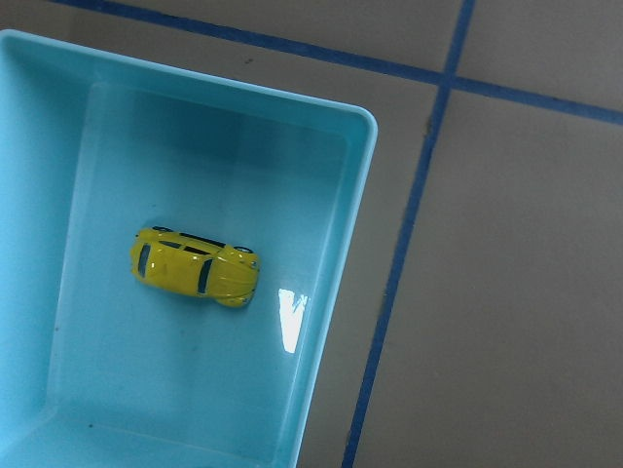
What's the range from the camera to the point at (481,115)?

about 366mm

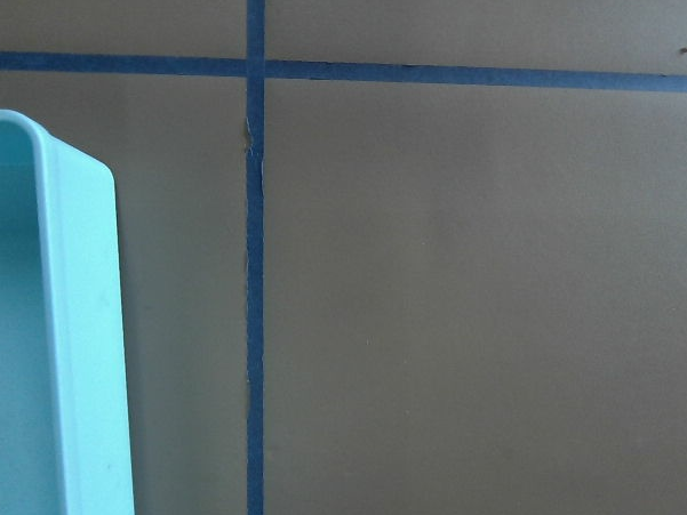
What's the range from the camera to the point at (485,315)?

about 327mm

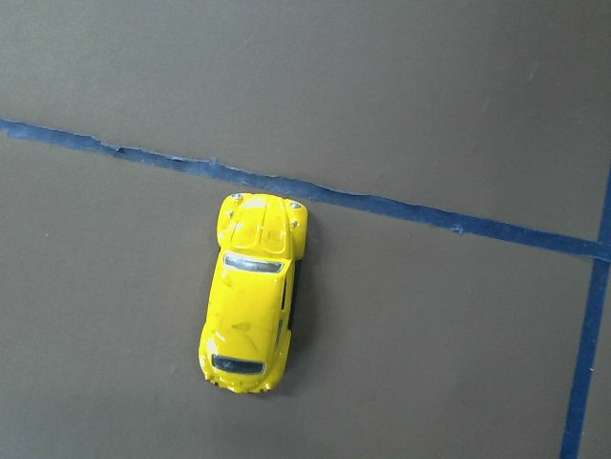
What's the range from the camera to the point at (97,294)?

about 256mm

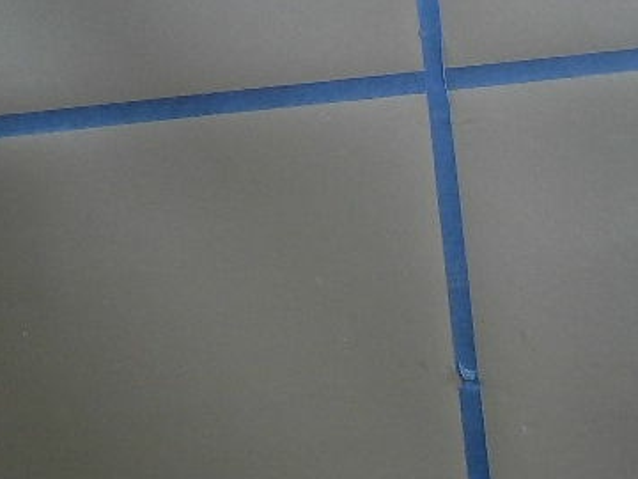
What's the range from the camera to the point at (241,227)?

about 380mm

